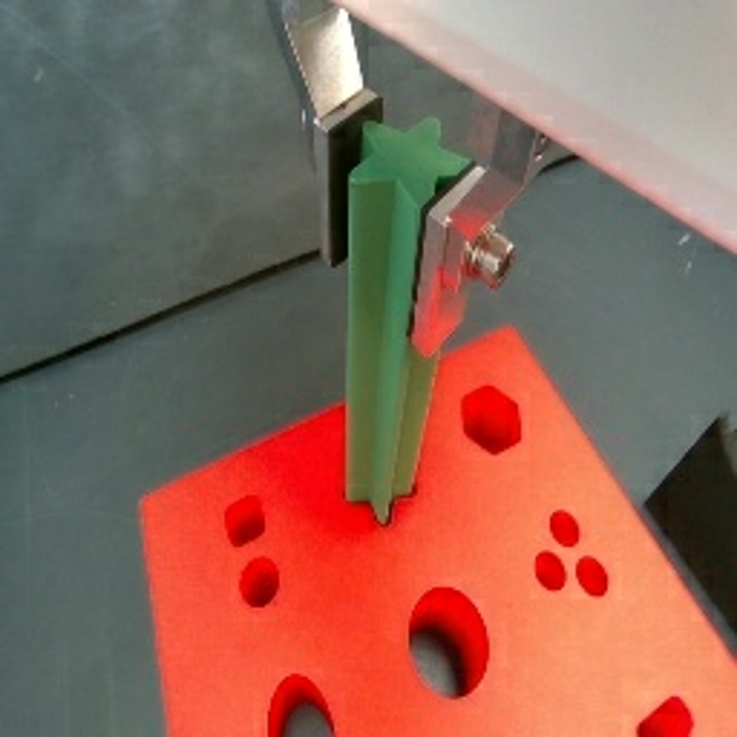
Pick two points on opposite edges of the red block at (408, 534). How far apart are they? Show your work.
Physical size ≈ 24.9 cm
Endpoints: (145, 534), (649, 534)
Size in pixels = 649 − 145 = 504 px
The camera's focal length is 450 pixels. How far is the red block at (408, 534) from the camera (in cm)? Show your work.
Distance = focal length × physical size / size in pixels = 450 × 24.9 / 504 = 22.2 cm
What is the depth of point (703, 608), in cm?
25.6
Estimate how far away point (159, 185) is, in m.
0.34
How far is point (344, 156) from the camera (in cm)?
13.1
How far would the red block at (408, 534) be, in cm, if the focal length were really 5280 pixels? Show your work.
Distance = focal length × physical size / size in pixels = 5280 × 24.9 / 504 = 260.9 cm
